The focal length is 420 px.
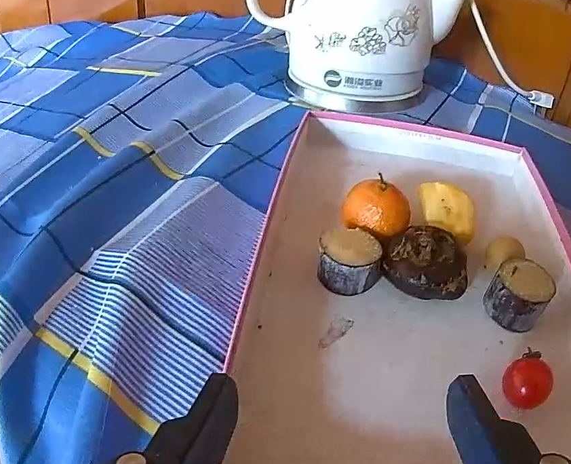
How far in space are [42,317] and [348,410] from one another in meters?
0.18

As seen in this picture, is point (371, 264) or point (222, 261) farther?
point (222, 261)

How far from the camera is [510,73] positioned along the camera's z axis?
0.47m

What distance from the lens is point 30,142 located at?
0.38m

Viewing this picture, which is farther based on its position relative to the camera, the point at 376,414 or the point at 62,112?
the point at 62,112

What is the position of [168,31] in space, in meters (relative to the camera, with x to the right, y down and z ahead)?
(-0.207, -0.343, 0.637)

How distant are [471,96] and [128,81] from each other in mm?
427

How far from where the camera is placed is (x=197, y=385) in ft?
0.60

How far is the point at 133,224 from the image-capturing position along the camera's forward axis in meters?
0.27

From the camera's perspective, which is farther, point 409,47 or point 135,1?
point 135,1

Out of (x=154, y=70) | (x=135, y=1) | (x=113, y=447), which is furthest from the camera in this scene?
(x=135, y=1)

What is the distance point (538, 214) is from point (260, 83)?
1.035 feet

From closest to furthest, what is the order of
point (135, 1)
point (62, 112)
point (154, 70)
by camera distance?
point (62, 112), point (154, 70), point (135, 1)

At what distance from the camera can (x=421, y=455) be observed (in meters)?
0.16

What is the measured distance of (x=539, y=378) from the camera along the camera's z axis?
15.9cm

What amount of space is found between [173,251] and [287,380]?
100 mm

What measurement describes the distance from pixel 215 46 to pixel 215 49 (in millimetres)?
19

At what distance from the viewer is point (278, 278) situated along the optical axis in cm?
23.5

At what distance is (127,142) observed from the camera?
35.5 cm

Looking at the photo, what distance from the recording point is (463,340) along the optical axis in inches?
7.97

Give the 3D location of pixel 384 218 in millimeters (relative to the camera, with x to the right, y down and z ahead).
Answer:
(57, -8, 236)

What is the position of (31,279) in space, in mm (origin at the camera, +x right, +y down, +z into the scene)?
(-154, 25, 217)

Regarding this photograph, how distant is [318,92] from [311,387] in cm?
30.9
